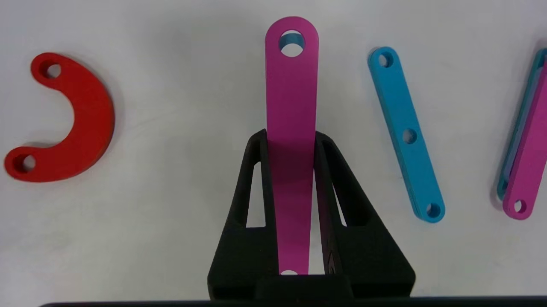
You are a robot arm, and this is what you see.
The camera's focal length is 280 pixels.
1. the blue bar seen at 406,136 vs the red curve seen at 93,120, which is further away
the blue bar
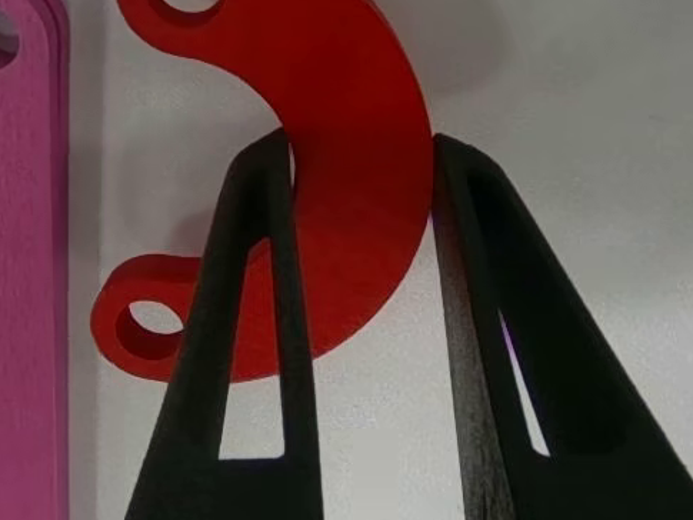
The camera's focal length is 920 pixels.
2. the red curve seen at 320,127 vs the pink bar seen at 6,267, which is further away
the pink bar
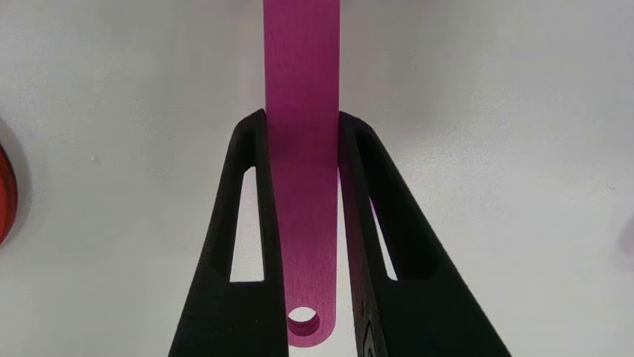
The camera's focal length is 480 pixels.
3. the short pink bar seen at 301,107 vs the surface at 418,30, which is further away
the surface at 418,30
